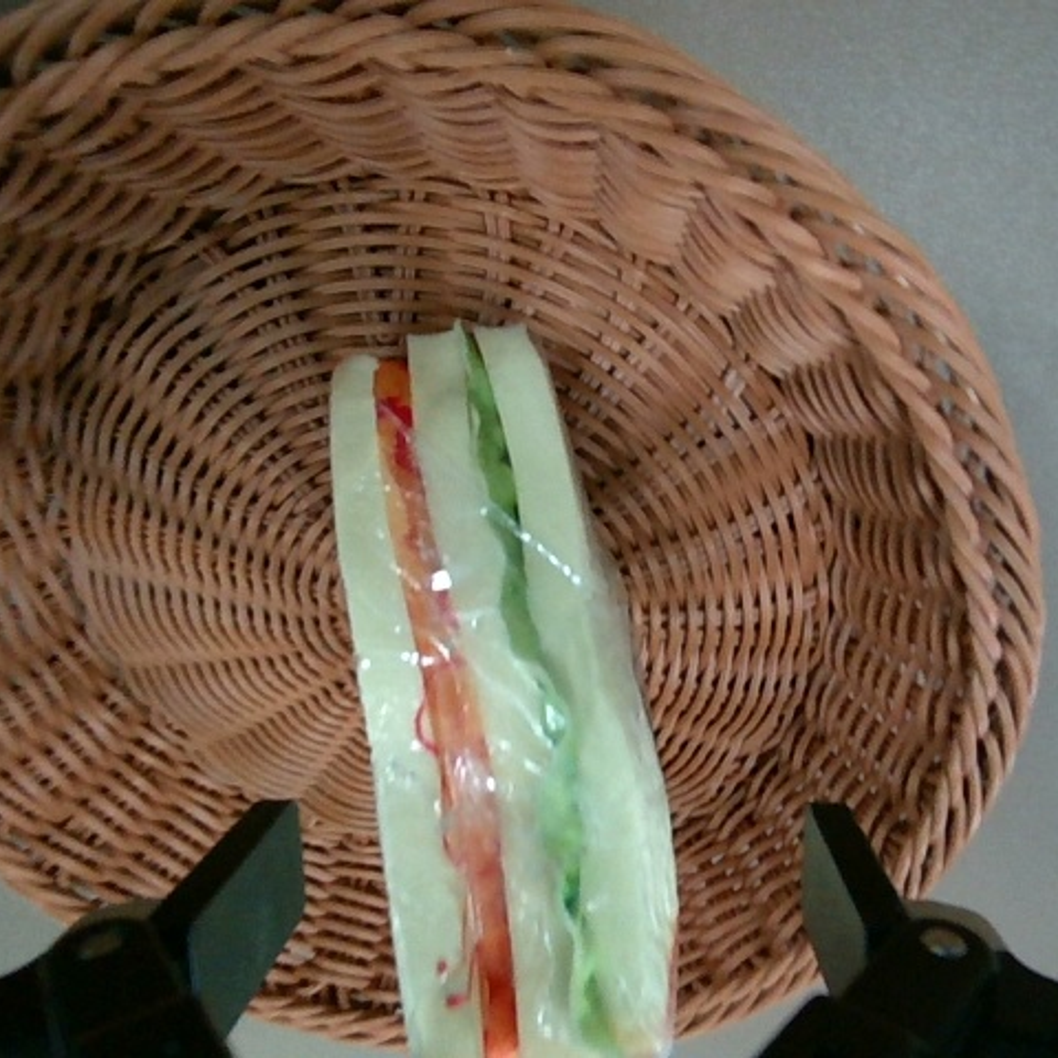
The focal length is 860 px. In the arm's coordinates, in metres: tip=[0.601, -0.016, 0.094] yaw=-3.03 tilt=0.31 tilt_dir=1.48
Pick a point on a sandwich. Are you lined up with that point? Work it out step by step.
Sandwich: pixel (497, 706)
Where the gripper would land: (559, 814)
Gap right in the picture ≈ -0.012 m
Gap up in the picture ≈ 0.021 m
Picture right, in the arm's axes = (cos(yaw), sin(yaw)) = (cos(-3.03), sin(-3.03)) = (-0.994, -0.111)
Picture up, in the arm's axes = (-sin(yaw), cos(yaw)) = (0.111, -0.994)
Move = gap right * picture right + gap up * picture up = -0.012 * (-0.994, -0.111) + 0.021 * (0.111, -0.994) = (0.014, -0.020) m
Target = tip + move = (0.601, -0.016) + (0.014, -0.020) = (0.615, -0.036) m
Length of the move = sqrt(0.014^2 + (-0.020)^2) = 0.024 m
Lined up (within 0.02 m)? 0.024 >= 0.02, so no
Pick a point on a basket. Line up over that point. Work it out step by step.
Basket: pixel (794, 441)
Where the gripper would land: (559, 814)
Gap right in the picture ≈ 0.050 m
Gap up in the picture ≈ 0.046 m
Picture right, in the arm's axes = (cos(yaw), sin(yaw)) = (cos(-3.03), sin(-3.03)) = (-0.994, -0.111)
Picture up, in the arm's axes = (-sin(yaw), cos(yaw)) = (0.111, -0.994)
Move = gap right * picture right + gap up * picture up = 0.050 * (-0.994, -0.111) + 0.046 * (0.111, -0.994) = (-0.045, -0.051) m
Target = tip + move = (0.601, -0.016) + (-0.045, -0.051) = (0.556, -0.067) m
Length of the move = sqrt((-0.045)^2 + (-0.051)^2) = 0.068 m
Already lined up (within 0.02 m)? 0.068 >= 0.02, so no
